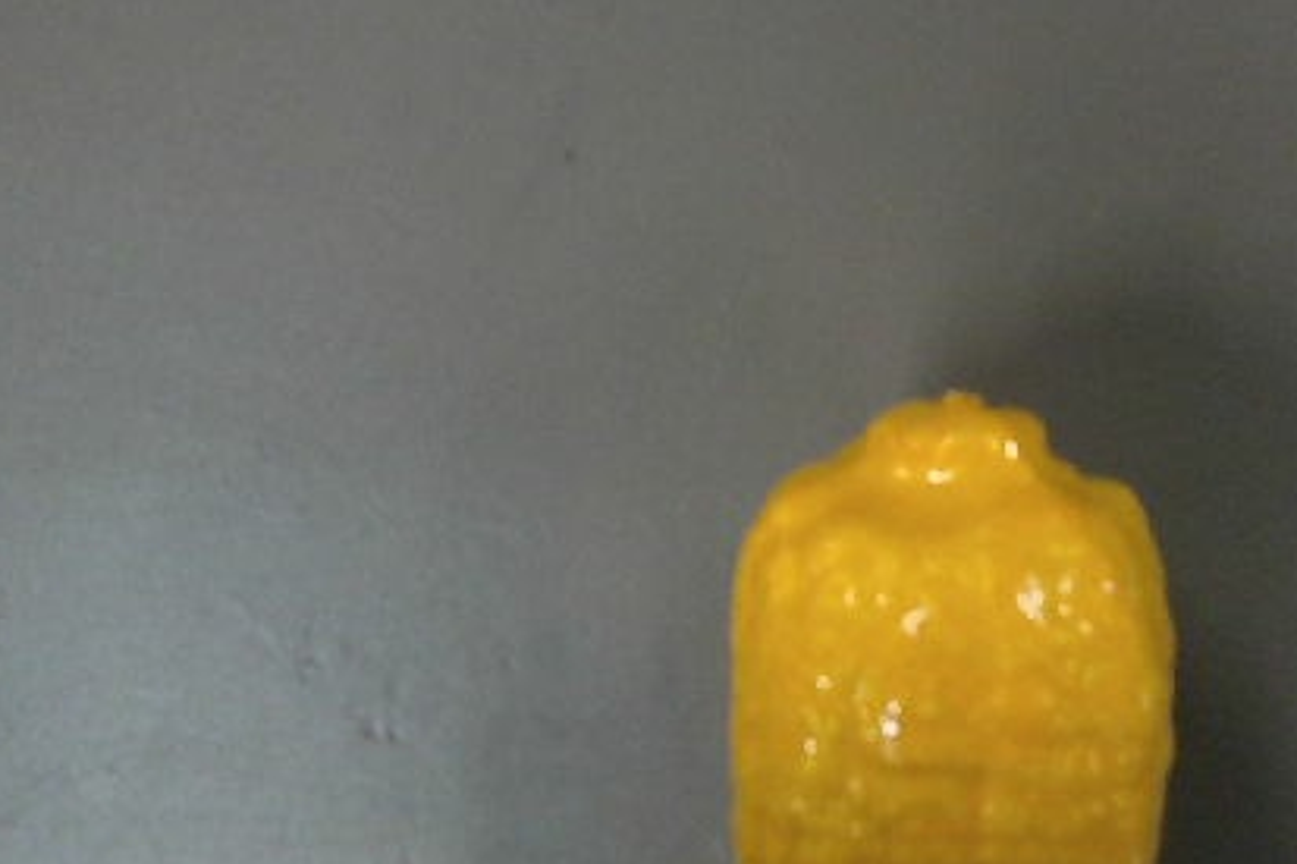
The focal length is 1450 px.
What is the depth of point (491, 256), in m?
0.17
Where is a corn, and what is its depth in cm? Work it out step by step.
Location: (949, 746)
Opposite edges: (736, 820), (1163, 820)
Apparent span = 1163 - 736 = 427 px
Real span ≈ 4.0 cm
Depth = focal length · real span / apparent span = 1450 · 4.0 / 427 = 13.6 cm
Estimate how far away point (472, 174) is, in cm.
16.5
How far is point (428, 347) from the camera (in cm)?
16.9
